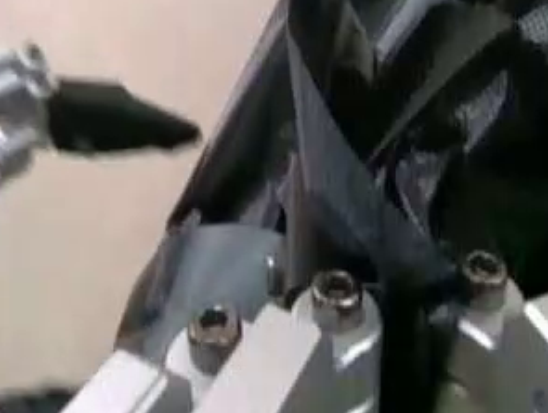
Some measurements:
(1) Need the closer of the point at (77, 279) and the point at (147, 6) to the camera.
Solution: point at (147, 6)
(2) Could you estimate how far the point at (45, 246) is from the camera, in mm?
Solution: 475
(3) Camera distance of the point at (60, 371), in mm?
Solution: 483
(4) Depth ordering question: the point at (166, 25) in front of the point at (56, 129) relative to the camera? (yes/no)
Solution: No
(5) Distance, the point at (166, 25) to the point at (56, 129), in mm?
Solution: 160
